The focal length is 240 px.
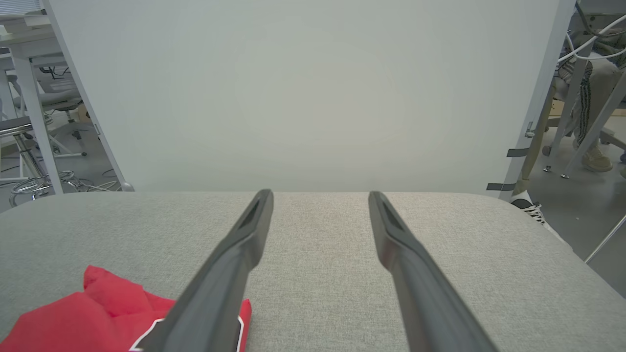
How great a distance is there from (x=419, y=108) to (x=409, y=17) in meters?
0.188

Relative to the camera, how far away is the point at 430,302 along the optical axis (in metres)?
0.060

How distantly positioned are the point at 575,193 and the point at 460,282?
4.993 feet

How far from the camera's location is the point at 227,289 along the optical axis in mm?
67

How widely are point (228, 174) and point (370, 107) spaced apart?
461mm

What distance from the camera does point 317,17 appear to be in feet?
1.661

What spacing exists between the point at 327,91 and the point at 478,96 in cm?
33.2

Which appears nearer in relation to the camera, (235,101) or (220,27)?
(220,27)

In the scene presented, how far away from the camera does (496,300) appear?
24.5 cm

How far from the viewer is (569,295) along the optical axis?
249 millimetres

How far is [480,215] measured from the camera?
38.7cm

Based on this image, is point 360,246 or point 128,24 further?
point 128,24

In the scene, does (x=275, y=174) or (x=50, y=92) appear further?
(x=50, y=92)

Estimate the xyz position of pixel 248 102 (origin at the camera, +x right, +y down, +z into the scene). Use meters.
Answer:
(-0.165, -0.187, 0.623)

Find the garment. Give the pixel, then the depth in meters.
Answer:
[83, 317], 0.201 meters

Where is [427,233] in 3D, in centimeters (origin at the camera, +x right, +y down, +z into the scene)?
(16.7, 8.5, 34.4)

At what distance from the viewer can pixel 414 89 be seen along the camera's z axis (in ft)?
1.754

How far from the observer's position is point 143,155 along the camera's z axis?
0.775 meters
